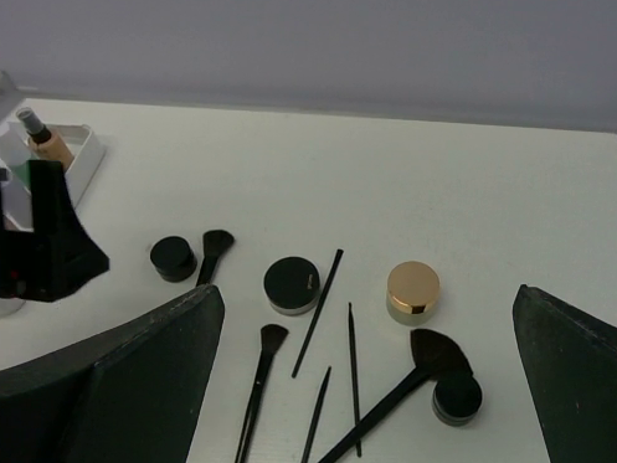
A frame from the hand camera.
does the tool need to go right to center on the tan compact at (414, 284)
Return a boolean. true
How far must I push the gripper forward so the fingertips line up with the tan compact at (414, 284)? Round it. 0.21 meters
